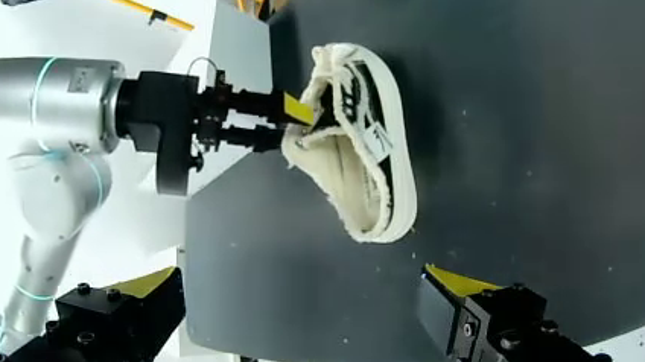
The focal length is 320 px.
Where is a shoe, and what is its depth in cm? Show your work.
Pixel: (356, 81)
Edge pixels: (284, 155), (405, 136)
Span in the image = √((405 − 284)² + (155 − 136)²) = 122 px
Real span ≈ 13.1 cm
Distance = focal length × real span / span in the image = 320 × 13.1 / 122 = 34.4 cm
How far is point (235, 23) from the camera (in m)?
0.601
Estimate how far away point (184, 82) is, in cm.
28.4
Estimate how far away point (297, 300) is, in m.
0.421
